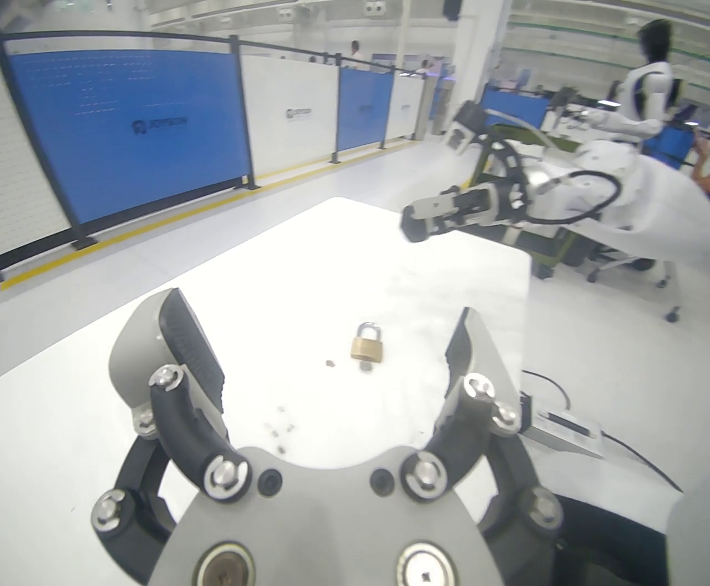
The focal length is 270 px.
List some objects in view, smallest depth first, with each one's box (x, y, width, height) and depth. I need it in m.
brass padlock: [351, 322, 32, 41], 0.384 m
blue partition panel: [11, 49, 240, 174], 1.552 m
green cart: [462, 124, 125, 155], 1.620 m
white partition panel: [242, 55, 96, 123], 2.630 m
blue partition panel: [337, 68, 56, 83], 3.468 m
white partition panel: [386, 74, 38, 65], 4.078 m
blue partition panel: [481, 89, 69, 39], 4.175 m

